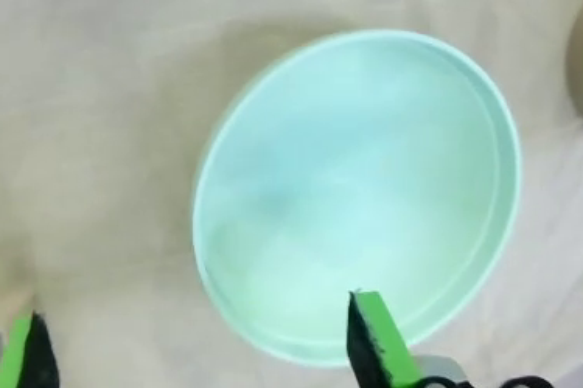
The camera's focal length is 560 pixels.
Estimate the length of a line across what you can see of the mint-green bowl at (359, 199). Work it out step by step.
True size ≈ 11.4 cm
Edges: (247, 338), (464, 57)
Size in pixels = √((464 - 247)² + (338 - 57)²) = 355 px
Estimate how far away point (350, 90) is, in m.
0.199
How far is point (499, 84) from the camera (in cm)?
23.0
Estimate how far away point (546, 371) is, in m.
0.276
